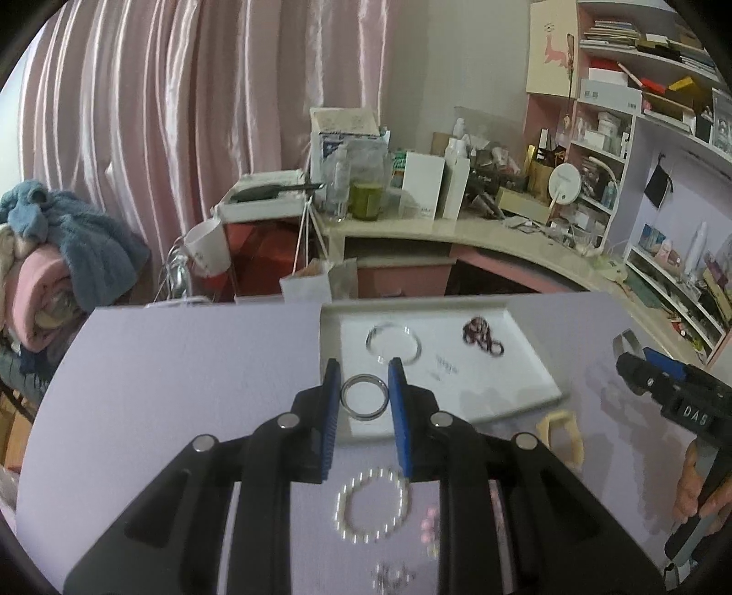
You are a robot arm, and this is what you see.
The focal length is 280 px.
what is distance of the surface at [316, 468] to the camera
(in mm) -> 66mm
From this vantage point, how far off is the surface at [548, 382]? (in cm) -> 30.4cm
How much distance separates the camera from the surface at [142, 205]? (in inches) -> 29.2in
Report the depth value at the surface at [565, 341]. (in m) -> 0.380m
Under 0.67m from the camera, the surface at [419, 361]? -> yes
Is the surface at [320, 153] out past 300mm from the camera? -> yes
